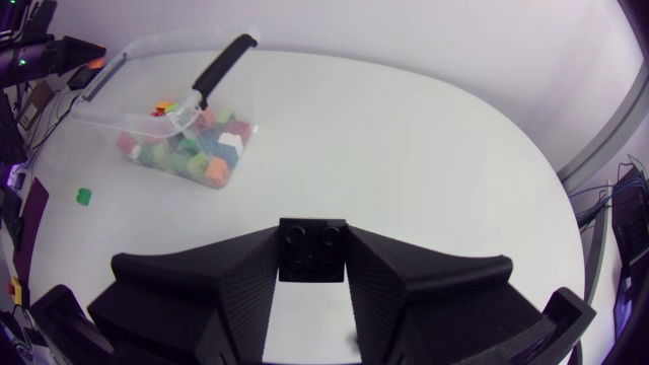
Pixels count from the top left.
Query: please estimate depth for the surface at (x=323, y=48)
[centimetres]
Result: 51.2 cm
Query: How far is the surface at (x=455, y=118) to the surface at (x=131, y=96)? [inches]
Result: 25.3 in
